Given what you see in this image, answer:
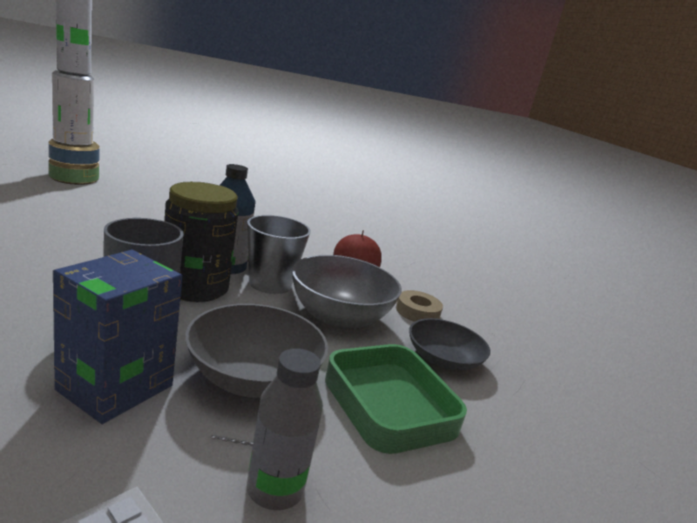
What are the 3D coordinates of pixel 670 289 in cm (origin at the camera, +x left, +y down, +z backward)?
(-67.4, 5.9, -110.2)

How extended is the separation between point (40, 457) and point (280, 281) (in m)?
0.37

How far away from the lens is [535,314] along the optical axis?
0.84m

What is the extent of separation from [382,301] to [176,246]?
28.6cm

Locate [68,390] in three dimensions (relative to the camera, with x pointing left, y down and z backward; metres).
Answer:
(0.245, 0.113, -0.459)

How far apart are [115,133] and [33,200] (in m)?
0.58

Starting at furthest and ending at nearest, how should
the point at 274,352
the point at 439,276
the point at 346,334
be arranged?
1. the point at 439,276
2. the point at 346,334
3. the point at 274,352

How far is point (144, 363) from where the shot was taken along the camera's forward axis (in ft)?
1.52

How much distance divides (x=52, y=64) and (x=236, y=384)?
2.38 metres

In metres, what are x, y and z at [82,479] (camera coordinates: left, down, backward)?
(0.198, 0.163, -0.392)

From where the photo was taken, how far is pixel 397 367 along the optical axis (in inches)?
24.15

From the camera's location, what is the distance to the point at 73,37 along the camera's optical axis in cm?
88.0

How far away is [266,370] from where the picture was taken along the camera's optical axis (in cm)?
55.5

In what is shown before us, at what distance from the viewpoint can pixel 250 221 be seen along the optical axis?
72.0 cm

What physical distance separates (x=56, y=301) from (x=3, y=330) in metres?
0.15

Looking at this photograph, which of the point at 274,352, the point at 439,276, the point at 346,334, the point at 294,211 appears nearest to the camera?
the point at 274,352

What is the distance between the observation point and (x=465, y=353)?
670mm

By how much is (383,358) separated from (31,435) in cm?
35.0

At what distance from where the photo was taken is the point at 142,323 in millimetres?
443

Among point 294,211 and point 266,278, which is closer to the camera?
point 266,278

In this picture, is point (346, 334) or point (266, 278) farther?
point (266, 278)

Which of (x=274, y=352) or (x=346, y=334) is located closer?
(x=274, y=352)

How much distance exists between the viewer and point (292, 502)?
405 millimetres
